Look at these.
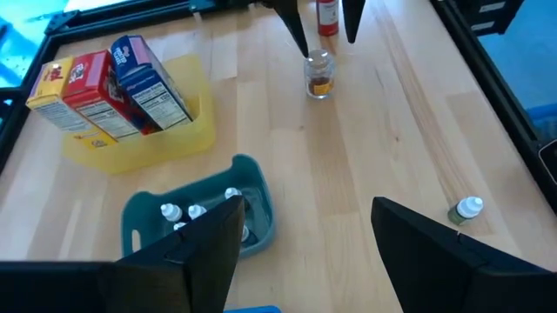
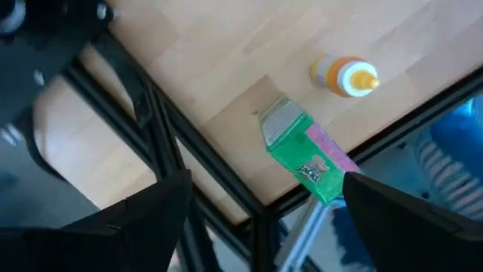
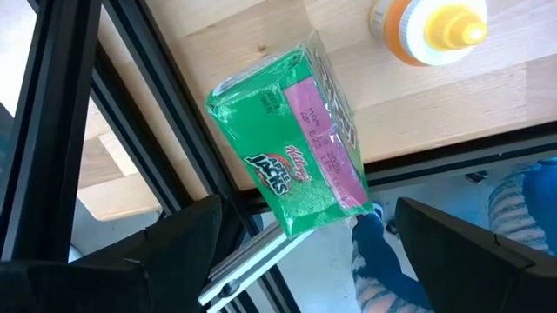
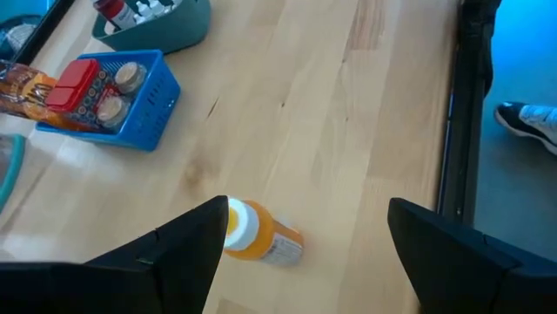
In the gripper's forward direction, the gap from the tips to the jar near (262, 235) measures 4 cm.
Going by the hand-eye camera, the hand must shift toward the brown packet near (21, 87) up.
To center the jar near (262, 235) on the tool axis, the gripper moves 2 cm left and 4 cm down.
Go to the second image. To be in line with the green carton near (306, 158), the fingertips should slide 4 cm right.
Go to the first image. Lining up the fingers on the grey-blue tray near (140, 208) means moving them 17 cm left and 10 cm down.
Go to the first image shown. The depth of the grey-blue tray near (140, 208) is 31 cm.
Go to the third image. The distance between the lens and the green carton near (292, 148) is 10 cm.
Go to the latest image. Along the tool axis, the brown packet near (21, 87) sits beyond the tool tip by 23 cm.
